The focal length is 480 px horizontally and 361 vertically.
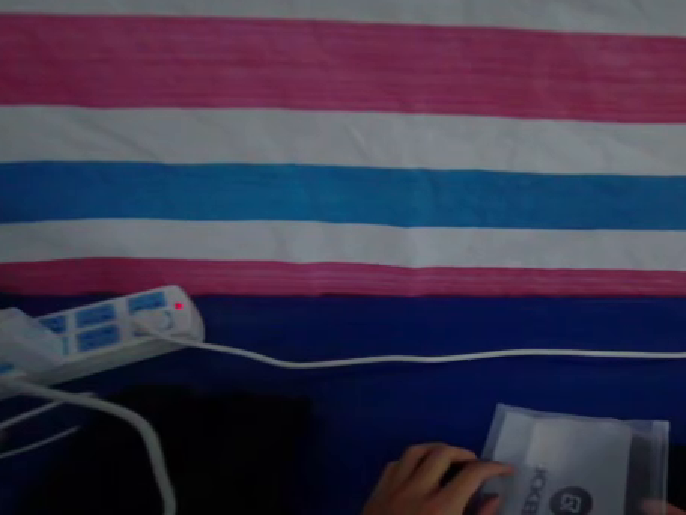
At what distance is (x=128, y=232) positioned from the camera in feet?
1.870

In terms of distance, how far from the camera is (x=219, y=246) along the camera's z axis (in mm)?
561

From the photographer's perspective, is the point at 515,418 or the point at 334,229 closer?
the point at 515,418

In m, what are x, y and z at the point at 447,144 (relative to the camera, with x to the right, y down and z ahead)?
(0.092, -0.127, 0.435)

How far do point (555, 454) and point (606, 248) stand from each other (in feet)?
0.934

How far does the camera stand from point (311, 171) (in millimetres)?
486

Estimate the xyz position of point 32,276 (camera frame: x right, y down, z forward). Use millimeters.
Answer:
(-317, 36, 631)

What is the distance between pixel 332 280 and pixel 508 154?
0.833ft

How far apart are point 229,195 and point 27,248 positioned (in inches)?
9.08

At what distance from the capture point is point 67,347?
1.661 feet

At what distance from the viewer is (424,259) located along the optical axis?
0.517m

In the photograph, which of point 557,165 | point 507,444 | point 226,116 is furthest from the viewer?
point 226,116

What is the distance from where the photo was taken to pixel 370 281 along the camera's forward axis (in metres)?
0.546

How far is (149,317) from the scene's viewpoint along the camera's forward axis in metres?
0.512

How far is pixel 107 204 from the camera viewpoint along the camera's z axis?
0.554 m

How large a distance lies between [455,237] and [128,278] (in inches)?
14.21

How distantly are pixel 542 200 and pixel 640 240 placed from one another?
119 mm

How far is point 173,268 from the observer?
0.590 m

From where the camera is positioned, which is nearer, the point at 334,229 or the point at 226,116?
the point at 226,116

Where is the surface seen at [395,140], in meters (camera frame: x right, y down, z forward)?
(0.049, -0.130, 0.446)

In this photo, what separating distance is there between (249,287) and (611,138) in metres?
0.415

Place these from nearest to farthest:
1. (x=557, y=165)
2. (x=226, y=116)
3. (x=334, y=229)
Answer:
1. (x=557, y=165)
2. (x=226, y=116)
3. (x=334, y=229)
